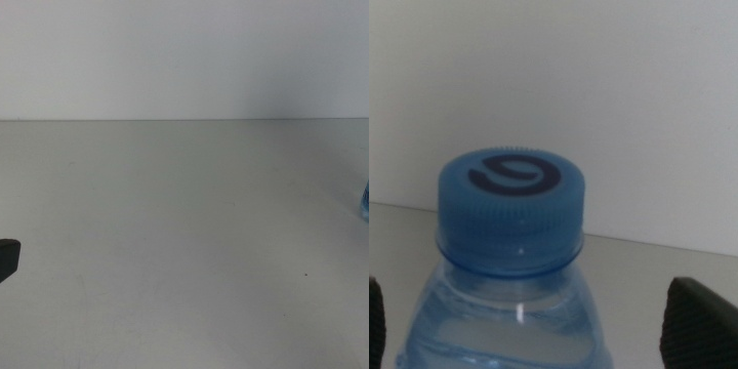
[request] Find the distance between the bottle located at (511, 256) and the camera. Round it. Use a full sentence.
[reply] The range from the camera to the bottle located at (511, 256) is 0.34 m.
[request] So if I just push forward from here, do I pass within 0.042 m of the bottle located at (511, 256)?
[reply] No
